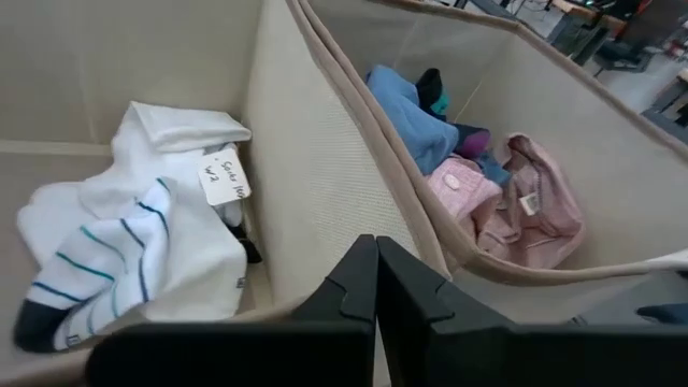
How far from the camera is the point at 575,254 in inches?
14.06

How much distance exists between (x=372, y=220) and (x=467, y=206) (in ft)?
0.428

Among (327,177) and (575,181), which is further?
(575,181)

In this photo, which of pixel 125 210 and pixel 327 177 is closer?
pixel 327 177

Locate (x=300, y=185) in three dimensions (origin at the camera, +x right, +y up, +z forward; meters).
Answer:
(-0.030, 0.006, 0.244)

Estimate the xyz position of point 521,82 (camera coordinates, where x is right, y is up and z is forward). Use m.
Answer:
(0.214, 0.135, 0.416)

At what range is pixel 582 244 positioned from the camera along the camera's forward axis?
35.1 cm

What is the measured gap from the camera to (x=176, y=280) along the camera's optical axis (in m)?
0.238

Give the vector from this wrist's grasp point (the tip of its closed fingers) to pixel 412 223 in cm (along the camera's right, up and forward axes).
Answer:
(1.7, 0.7, 3.0)

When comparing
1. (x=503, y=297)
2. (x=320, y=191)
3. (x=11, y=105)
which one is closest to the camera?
(x=503, y=297)

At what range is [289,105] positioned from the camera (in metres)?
0.255

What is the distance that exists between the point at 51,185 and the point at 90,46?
4.80 inches

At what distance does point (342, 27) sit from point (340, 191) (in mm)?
240

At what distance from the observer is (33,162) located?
1.044ft

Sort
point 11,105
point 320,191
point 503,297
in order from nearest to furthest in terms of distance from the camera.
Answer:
point 503,297 → point 320,191 → point 11,105

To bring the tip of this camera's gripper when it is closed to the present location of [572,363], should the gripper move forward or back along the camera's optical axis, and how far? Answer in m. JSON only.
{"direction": "back", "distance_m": 0.075}

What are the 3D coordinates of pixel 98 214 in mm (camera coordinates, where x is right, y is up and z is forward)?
(-200, -16, 280)

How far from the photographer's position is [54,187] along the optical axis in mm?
290

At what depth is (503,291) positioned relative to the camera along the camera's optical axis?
5.97 inches

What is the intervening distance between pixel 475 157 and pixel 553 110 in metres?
0.107

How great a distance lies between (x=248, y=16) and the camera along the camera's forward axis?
0.312 m

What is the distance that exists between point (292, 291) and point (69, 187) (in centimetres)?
21.4

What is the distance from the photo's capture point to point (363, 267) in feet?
0.259

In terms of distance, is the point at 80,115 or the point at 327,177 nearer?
the point at 327,177

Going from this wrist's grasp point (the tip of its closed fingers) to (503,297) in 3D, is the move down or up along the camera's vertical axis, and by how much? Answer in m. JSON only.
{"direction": "down", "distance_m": 0.029}

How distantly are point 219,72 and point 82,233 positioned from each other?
7.41 inches

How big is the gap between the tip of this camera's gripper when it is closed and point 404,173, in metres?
0.053
